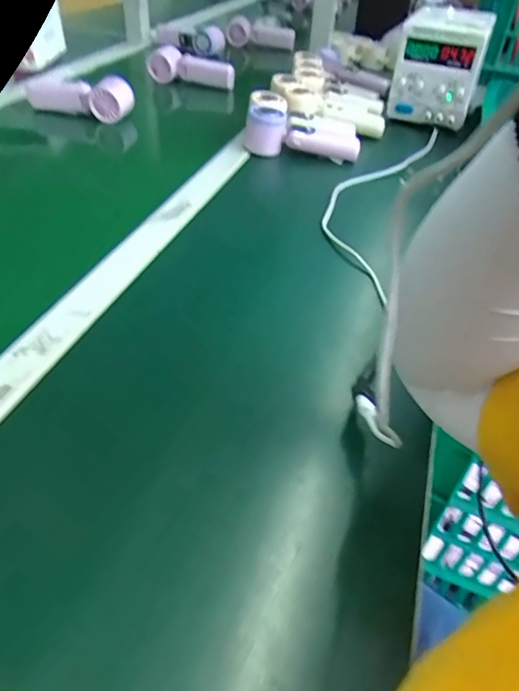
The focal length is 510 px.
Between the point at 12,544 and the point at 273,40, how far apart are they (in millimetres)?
1308

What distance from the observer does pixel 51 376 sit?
0.60 m

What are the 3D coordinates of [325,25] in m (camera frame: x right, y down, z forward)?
(0.146, -0.708, 1.088)

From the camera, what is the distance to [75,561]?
0.57 meters

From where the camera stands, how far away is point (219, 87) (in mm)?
993

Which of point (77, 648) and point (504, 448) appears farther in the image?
point (77, 648)

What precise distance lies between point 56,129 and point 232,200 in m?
0.39

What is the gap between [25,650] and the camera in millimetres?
530

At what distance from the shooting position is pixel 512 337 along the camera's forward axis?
0.644 ft

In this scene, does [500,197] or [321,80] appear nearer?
[500,197]

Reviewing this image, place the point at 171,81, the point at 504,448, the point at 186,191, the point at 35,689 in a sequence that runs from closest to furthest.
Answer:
the point at 504,448 < the point at 35,689 < the point at 186,191 < the point at 171,81

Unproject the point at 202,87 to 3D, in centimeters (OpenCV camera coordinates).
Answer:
(-11.6, -52.5, 100.9)

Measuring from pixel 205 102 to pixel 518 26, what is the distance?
29.68 inches

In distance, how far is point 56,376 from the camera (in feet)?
1.97

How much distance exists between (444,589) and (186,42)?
4.052ft

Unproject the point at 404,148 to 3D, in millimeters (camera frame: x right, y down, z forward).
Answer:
(250, -340, 857)

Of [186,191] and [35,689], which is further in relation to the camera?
[186,191]

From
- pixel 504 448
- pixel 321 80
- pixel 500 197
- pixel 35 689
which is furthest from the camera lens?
pixel 321 80

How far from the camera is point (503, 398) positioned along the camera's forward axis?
232 mm

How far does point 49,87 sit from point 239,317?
49.3cm

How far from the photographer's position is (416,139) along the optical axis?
874 mm

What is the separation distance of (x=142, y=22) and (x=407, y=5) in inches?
26.27

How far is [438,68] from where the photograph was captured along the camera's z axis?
798 millimetres
